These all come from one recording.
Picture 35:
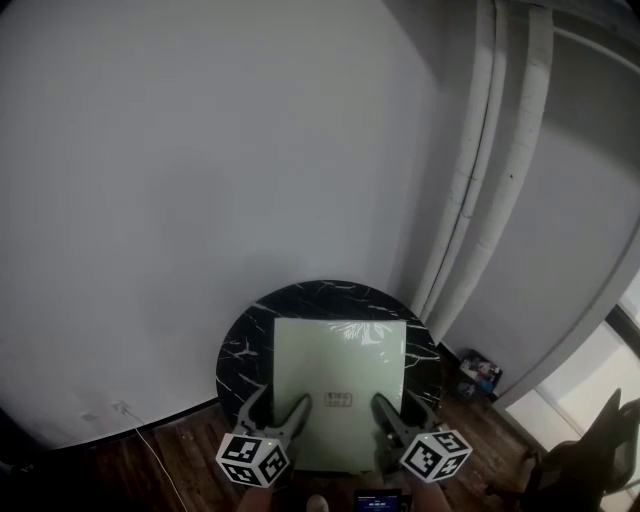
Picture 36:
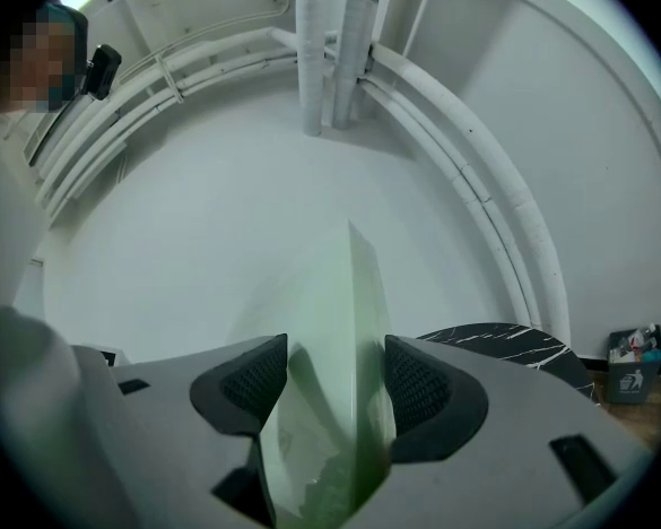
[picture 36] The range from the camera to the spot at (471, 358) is 2 in.
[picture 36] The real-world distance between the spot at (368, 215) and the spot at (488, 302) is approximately 35 in.
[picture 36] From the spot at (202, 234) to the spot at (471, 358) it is 38 in.
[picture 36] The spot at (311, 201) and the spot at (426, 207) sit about 25 in from each other.
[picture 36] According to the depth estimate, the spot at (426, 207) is 33 in from the camera.
